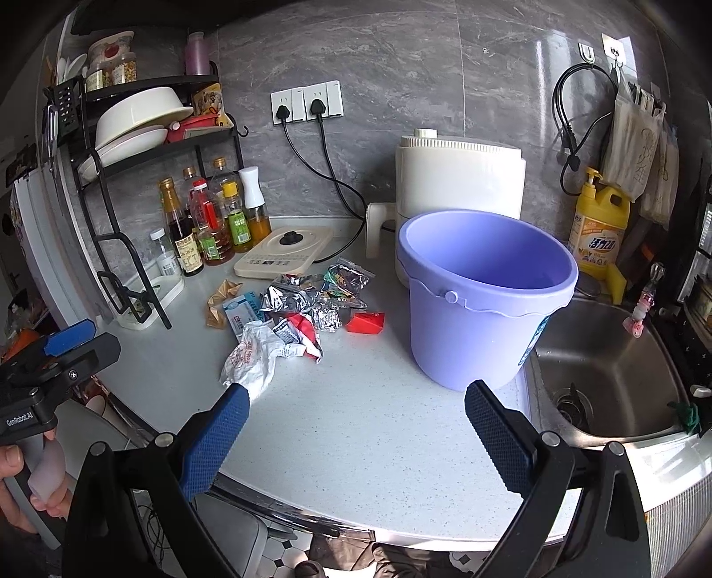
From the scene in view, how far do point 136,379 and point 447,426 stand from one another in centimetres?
47.0

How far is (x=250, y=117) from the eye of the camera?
53.6cm

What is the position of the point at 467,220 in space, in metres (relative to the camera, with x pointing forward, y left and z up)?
(0.325, -0.145, 0.111)

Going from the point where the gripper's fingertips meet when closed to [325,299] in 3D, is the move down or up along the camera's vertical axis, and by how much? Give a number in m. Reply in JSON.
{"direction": "up", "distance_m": 0.044}

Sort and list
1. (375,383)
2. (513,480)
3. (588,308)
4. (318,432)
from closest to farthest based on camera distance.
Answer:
(513,480)
(318,432)
(375,383)
(588,308)

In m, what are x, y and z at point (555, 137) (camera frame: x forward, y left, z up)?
(0.379, -0.421, 0.353)

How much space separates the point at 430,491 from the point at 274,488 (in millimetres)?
154

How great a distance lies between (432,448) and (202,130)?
699 mm

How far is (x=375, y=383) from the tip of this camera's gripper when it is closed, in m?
0.206

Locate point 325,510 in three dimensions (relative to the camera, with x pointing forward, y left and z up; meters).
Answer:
(0.205, 0.029, -0.196)

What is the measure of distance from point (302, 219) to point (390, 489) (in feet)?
2.101

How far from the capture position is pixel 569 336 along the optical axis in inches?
18.20

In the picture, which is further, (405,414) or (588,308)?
(588,308)

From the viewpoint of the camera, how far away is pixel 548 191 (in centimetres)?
45.8

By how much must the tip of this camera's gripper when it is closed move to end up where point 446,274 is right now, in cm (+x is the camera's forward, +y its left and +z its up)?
(7.5, -6.9, 6.0)

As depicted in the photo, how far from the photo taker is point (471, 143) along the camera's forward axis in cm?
28.6

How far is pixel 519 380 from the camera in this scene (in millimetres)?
299

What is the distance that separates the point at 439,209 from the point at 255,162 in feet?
1.728

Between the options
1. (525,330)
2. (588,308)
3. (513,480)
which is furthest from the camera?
(588,308)

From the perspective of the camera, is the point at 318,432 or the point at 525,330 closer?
the point at 525,330

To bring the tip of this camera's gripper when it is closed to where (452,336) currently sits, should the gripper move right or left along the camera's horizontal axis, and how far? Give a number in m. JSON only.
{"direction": "right", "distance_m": 0.089}

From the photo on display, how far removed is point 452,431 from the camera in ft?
0.857

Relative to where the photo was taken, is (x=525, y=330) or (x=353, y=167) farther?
(x=353, y=167)

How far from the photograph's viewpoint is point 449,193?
33.0cm

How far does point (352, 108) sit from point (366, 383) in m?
0.545

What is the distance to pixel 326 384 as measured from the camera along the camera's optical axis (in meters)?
0.328

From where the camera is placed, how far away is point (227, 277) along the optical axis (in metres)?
0.566
